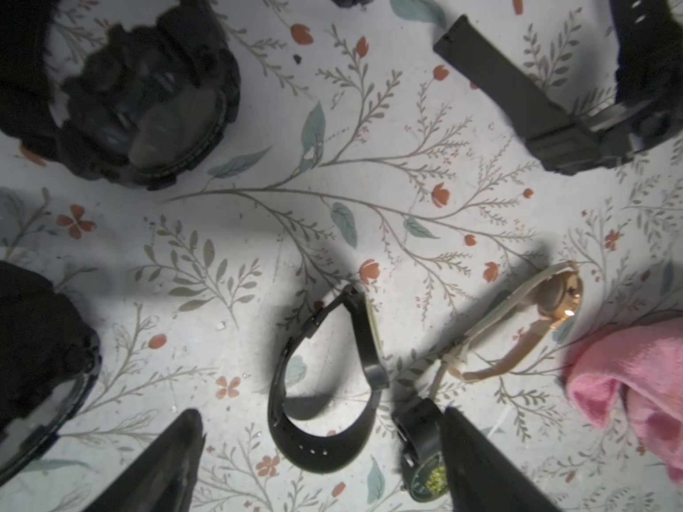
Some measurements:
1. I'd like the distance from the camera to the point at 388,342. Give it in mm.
167 millimetres
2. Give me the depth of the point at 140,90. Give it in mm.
69 millimetres
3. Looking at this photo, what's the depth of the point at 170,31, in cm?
7.1 centimetres
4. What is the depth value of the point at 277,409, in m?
0.133 metres
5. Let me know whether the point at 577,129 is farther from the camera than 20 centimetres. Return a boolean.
false
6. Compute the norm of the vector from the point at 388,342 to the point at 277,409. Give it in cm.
6.8 centimetres
